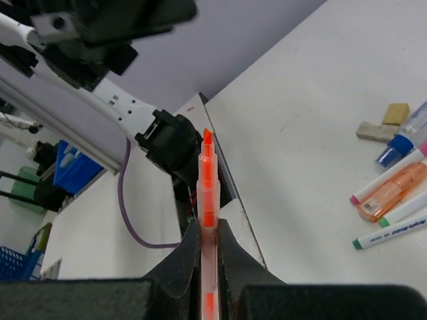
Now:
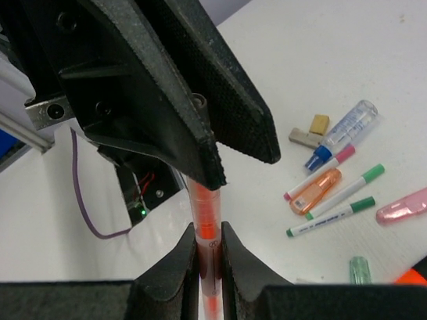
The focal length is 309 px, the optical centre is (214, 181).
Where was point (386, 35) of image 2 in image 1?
out of view
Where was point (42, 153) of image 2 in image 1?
[114, 175]
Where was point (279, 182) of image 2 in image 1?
[345, 186]
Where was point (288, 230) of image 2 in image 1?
[356, 240]
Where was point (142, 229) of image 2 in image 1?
hidden
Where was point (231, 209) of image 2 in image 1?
[286, 219]
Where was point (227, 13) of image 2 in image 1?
[291, 27]
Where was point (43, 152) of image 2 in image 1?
[115, 174]
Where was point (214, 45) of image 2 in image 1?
moved
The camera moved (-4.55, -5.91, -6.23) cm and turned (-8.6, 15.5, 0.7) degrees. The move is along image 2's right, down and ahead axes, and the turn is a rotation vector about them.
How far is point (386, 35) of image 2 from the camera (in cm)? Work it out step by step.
Same point in image 1: out of view, so can't triangulate
Depth by eye ~ 50.4 cm
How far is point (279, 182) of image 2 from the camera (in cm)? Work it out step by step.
Same point in image 1: (345, 186)
Lens distortion: small
With the camera's turn undone = (345, 186) rotated by (8.6, -15.5, -0.7) degrees = (255, 139)
Disparity in y = 139 - 182 = -43 px
Pixels from centre = 139 - 181 = -42 px
Depth = (focal length * move down - pixels from centre * move ahead) / disparity = (309 * (-5.91) - (-42) * (-6.23)) / (-43) = (-1826.19 - 261.66) / (-43) = -2087.85 / (-43) = 48.6 cm
